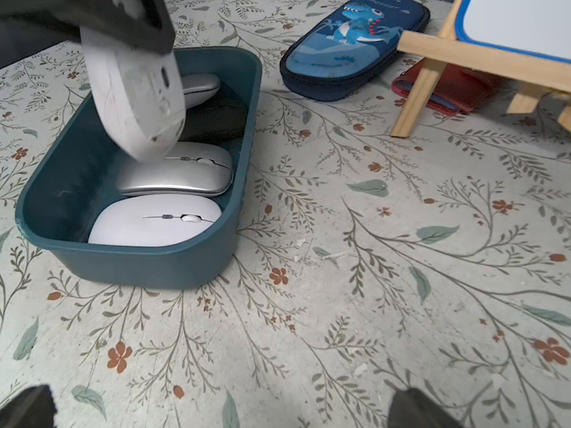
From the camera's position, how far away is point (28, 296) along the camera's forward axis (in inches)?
9.83

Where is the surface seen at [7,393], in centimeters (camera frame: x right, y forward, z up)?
(-18.1, 20.7, -11.0)

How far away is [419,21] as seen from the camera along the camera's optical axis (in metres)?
0.455

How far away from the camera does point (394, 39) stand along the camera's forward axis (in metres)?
0.414

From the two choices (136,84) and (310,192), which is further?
(310,192)

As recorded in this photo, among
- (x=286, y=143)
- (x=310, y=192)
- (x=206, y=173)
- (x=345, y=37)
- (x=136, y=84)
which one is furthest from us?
(x=345, y=37)

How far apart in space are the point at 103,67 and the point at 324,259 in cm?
19.0

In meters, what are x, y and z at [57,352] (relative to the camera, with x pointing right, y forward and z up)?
(-0.158, 0.225, -0.089)

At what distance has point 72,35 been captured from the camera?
165mm

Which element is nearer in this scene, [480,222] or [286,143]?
[480,222]

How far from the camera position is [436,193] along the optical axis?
0.316m

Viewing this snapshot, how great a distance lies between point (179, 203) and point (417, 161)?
0.698 feet

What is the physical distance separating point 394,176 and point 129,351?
25.1 centimetres

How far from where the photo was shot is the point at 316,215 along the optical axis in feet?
0.992

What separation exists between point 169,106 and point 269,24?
1.259 feet

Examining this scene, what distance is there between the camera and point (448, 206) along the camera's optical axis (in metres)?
0.307

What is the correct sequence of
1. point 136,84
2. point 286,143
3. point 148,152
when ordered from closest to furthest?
point 136,84 < point 148,152 < point 286,143

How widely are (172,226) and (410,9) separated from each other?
0.400m

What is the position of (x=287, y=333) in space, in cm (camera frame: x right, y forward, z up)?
(-0.1, 23.9, -7.3)

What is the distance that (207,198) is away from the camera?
28.5cm

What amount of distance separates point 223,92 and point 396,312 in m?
0.258

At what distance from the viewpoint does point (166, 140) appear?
21.0 cm
